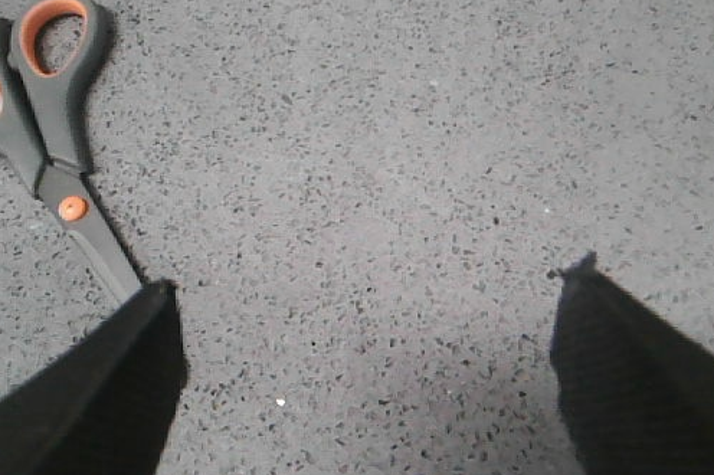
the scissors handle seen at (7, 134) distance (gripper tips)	0.227 m
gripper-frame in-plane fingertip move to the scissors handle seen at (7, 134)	left 0.145 m, down 0.030 m
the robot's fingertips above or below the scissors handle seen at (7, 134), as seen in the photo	below
